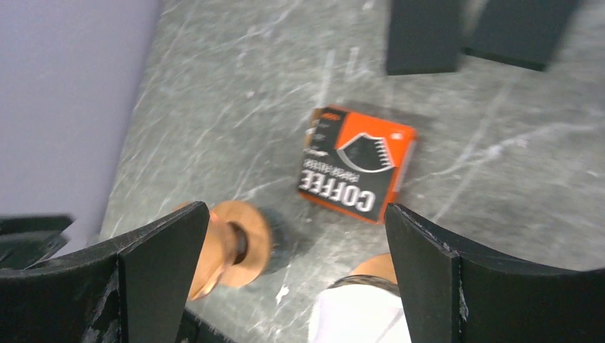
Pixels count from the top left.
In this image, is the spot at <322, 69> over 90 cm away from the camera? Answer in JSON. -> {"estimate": false}
